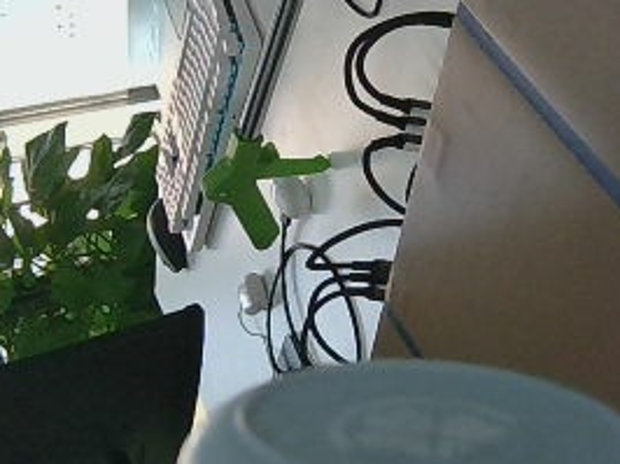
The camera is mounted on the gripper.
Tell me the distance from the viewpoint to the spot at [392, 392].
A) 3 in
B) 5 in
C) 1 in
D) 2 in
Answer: B
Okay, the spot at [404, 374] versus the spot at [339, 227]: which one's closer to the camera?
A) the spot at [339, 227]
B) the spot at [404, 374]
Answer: B
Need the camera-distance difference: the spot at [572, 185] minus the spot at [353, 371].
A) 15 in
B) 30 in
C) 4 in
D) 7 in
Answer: A
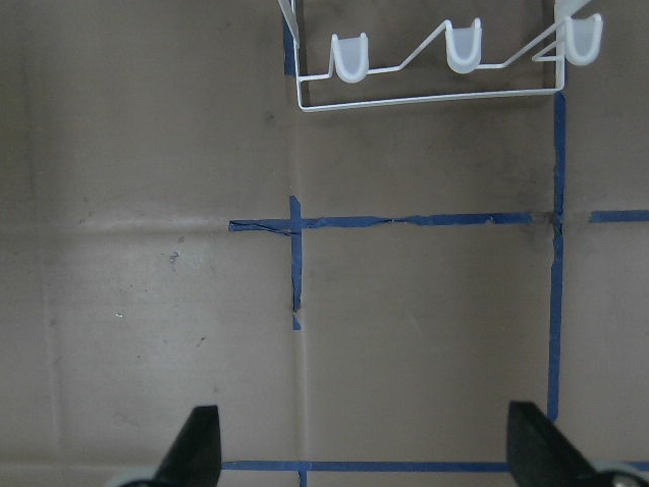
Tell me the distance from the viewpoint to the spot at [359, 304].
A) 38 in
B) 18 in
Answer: B
